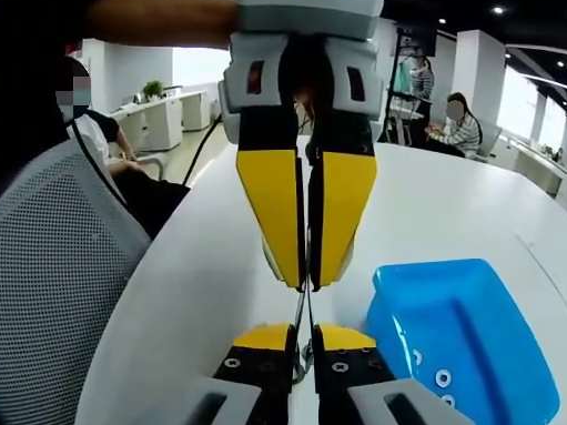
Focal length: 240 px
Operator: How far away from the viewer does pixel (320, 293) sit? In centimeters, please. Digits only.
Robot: 20.0
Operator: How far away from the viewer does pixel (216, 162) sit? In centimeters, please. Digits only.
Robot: 46.8
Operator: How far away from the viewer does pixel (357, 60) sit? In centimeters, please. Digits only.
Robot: 10.0
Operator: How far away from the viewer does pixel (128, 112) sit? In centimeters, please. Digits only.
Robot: 211.8
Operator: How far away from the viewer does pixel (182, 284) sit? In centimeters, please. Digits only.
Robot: 20.3
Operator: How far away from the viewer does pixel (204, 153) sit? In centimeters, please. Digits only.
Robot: 273.1
